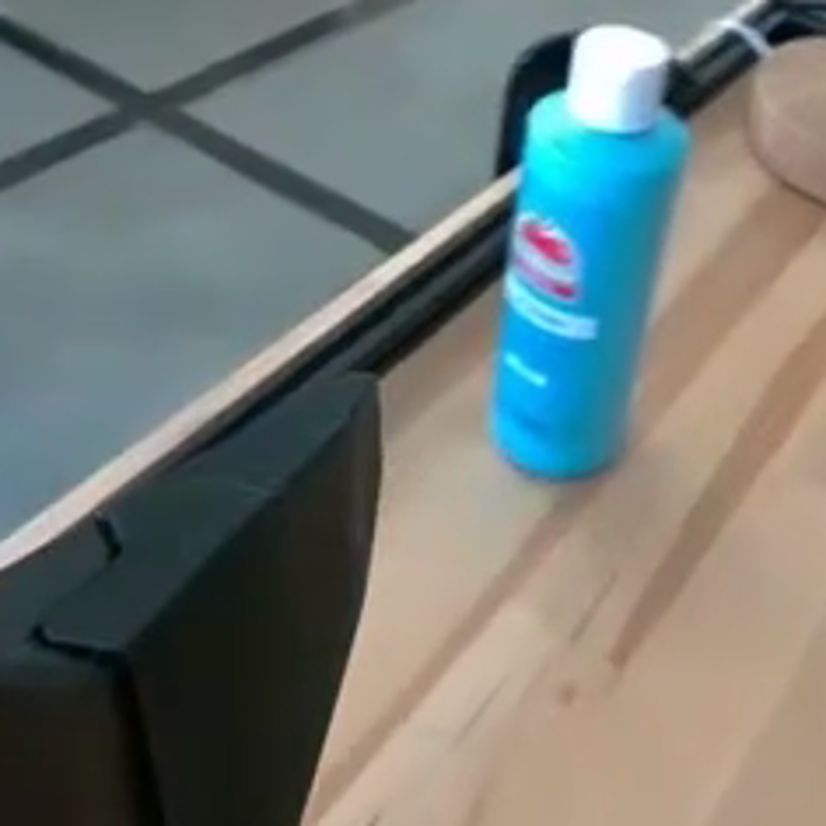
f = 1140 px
Q1. To slide the teal squeeze bottle near <607, 138> away from the centre of the photo, which side of it should you push on, left or right?
A1. left

Q2. If the camera turned toward the teal squeeze bottle near <607, 138> and badly overshot, from which edge of the view would the teal squeeze bottle near <607, 138> leave, right or left?
A2. left

